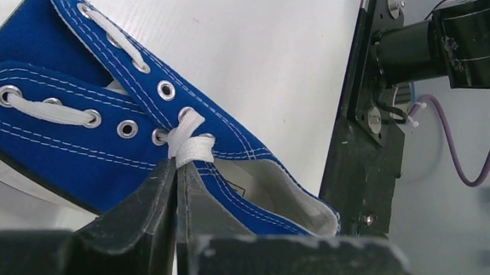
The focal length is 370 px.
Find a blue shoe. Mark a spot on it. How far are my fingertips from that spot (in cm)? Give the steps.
Where the fingertips would meet: pixel (179, 165), depth: about 14.9 cm
Blue shoe: pixel (20, 79), depth: about 14.5 cm
Ahead = object depth - fingertip depth = 14.5 - 14.9 = -0.4 cm
Right of the fingertips: about -6.3 cm
Down from the fingertips: about -3.4 cm
Straight-line distance = sqrt(ahead^2 + right^2 + down^2) = sqrt((-0.4)^2 + (-6.3)^2 + (-3.4)^2) = 7.2 cm
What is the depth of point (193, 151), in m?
0.168
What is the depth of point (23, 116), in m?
0.150
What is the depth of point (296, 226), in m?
0.206
